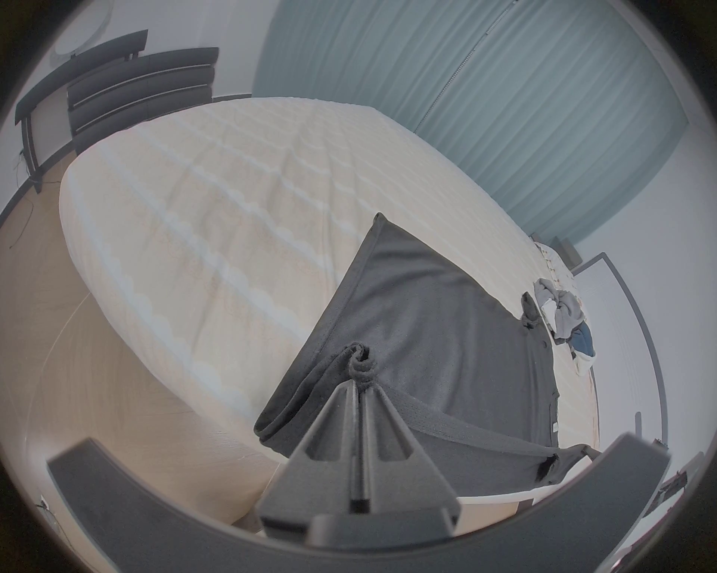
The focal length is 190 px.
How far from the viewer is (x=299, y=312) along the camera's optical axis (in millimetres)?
170

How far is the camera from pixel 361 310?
0.20m

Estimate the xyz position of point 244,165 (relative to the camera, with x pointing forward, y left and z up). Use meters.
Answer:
(0.230, 0.165, 0.177)

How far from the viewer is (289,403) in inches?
4.91

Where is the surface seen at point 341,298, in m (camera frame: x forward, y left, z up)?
(0.193, 0.017, -0.011)

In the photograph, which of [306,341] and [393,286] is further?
[393,286]

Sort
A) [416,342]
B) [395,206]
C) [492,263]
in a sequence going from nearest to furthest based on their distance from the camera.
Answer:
1. [416,342]
2. [395,206]
3. [492,263]

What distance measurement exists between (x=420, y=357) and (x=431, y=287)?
0.352 ft

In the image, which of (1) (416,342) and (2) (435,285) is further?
(2) (435,285)

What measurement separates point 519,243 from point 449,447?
994 mm

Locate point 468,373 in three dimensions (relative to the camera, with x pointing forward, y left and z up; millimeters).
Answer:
(215, -142, -111)

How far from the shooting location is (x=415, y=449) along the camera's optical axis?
0.152ft

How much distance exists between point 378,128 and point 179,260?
83.6 cm

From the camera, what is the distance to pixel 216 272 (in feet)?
0.49

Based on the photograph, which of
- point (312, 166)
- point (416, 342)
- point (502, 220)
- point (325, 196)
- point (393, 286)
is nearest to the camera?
point (416, 342)

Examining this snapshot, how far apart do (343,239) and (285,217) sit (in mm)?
76

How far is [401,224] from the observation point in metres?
0.32

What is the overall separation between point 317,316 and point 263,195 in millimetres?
169

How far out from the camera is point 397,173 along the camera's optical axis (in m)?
0.44

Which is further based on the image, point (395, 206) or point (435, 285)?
point (395, 206)

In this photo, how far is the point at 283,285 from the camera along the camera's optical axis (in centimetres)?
17.6

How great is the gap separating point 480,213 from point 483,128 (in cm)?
104.9

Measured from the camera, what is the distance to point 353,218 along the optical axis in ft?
0.89
